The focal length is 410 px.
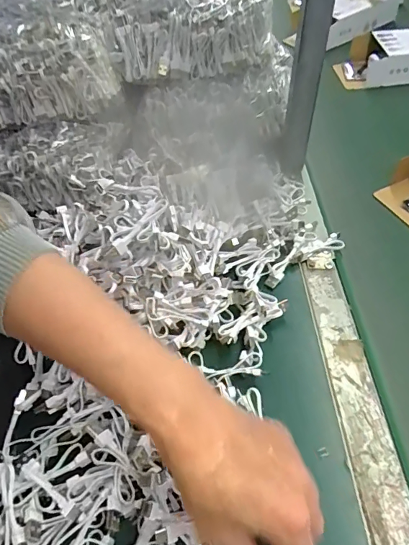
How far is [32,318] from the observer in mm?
255

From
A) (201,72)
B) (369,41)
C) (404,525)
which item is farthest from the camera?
(369,41)

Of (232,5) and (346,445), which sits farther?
(232,5)

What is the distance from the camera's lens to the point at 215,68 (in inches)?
21.92

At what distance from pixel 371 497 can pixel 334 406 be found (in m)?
0.074

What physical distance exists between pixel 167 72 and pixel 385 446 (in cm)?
50.4

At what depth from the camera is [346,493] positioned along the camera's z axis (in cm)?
32.8

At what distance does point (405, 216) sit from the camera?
0.527 meters

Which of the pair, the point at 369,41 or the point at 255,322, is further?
the point at 369,41

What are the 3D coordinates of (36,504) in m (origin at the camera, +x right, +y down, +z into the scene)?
(-0.130, 0.179, 0.321)

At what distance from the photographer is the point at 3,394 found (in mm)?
373

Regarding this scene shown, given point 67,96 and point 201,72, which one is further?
point 201,72

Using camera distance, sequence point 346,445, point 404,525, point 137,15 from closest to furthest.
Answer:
point 404,525 → point 346,445 → point 137,15

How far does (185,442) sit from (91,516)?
0.151m

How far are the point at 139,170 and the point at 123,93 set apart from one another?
0.581 ft

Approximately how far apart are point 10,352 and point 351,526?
12.55 inches

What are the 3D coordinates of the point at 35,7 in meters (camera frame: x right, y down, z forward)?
(-0.233, -0.366, 0.550)

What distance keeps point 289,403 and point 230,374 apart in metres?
0.060

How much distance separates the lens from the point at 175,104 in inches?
22.17

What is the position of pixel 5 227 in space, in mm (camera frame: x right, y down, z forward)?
(-130, -30, 263)

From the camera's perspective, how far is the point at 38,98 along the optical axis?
480 mm

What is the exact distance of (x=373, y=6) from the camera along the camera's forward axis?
816 millimetres

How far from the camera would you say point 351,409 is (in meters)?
0.377
